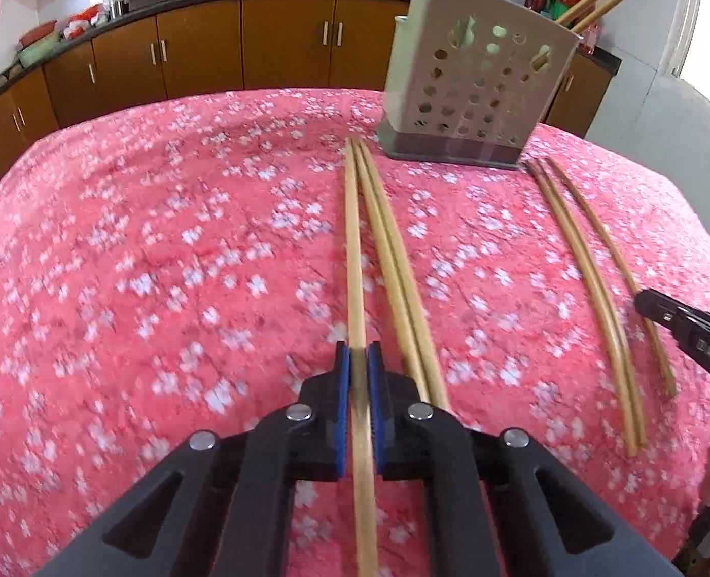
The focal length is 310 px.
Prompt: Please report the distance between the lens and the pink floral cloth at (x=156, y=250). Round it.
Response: 0.15 m from the camera.

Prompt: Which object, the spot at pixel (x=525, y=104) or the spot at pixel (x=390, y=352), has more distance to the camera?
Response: The spot at pixel (x=525, y=104) sits farther back.

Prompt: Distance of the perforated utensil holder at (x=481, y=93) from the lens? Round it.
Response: It's 0.18 m away.

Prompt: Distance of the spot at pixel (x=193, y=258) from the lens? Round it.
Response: Close to 0.15 m.

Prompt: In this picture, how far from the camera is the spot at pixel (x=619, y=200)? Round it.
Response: Close to 0.26 m.

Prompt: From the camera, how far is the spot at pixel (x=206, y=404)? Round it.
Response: I'd estimate 0.11 m.

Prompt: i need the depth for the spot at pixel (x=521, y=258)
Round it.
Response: Maybe 0.18 m.

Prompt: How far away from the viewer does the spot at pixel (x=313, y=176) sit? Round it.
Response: It's 0.20 m away.

